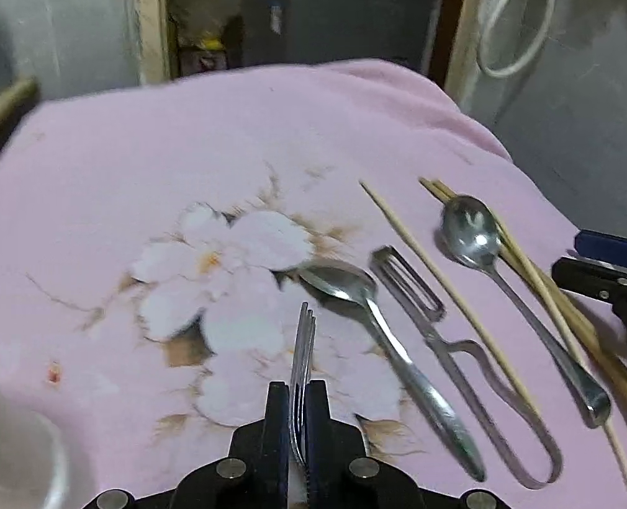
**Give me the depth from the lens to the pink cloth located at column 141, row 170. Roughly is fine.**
roughly 254 millimeters

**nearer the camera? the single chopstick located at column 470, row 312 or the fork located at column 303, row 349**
the fork

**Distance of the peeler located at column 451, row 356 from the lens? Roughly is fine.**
roughly 168 millimeters

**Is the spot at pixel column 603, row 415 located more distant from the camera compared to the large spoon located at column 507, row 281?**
no

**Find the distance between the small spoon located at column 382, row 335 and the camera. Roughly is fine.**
roughly 173 millimeters

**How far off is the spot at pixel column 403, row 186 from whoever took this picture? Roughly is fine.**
roughly 270 millimeters

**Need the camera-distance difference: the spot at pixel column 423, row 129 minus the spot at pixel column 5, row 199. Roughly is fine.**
roughly 113 millimeters

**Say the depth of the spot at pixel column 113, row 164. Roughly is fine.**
roughly 259 millimeters

